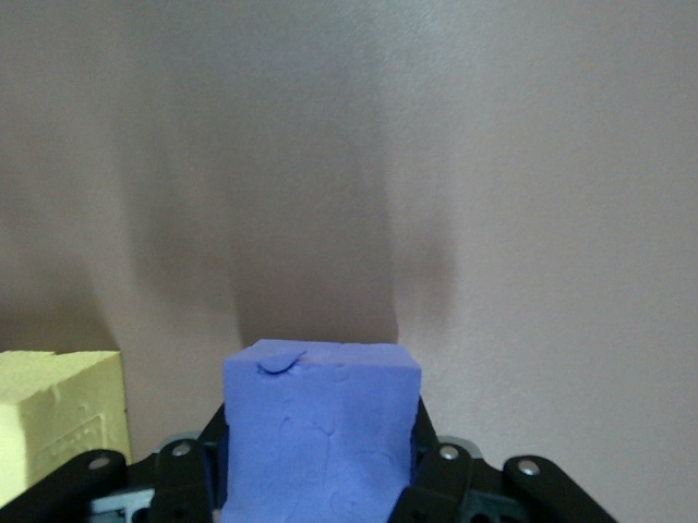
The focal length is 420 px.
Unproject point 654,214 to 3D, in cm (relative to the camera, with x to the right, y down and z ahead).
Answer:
(13.1, -2.3, 18.1)

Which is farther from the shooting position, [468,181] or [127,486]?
[468,181]

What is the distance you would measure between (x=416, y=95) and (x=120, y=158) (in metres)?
0.14

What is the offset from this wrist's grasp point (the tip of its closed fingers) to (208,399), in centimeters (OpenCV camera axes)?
(-5.8, 0.1, 3.7)

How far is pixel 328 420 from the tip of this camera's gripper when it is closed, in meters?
0.04

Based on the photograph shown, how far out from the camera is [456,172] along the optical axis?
0.18 m

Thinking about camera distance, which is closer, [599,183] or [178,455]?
[178,455]

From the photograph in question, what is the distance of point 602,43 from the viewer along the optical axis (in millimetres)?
175

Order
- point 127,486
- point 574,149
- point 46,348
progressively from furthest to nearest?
1. point 46,348
2. point 574,149
3. point 127,486

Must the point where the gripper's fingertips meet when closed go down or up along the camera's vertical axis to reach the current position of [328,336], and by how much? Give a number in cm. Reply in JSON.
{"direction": "up", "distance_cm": 3.0}

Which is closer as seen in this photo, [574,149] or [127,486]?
[127,486]

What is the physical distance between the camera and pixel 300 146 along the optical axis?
0.19 meters

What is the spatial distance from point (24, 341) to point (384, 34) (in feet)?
0.72

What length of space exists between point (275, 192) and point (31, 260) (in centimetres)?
12.2

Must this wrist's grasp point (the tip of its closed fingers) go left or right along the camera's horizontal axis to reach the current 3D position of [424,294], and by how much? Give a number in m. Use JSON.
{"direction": "right", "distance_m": 0.043}

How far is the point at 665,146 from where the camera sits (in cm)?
17.8

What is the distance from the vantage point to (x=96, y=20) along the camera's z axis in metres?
0.18

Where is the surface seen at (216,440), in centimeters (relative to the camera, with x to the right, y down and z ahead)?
(-4.0, 5.1, 12.3)

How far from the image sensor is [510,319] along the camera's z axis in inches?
7.45

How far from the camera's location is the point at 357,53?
7.08 inches

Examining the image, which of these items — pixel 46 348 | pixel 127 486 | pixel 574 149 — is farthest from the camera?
pixel 46 348

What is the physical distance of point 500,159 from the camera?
0.597 feet

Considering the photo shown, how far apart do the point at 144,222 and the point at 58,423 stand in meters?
0.09

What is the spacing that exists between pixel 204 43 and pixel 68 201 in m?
0.10

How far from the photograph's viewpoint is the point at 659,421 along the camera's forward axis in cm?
19.1

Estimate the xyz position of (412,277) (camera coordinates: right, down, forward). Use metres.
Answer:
(0.027, 0.005, 0.189)
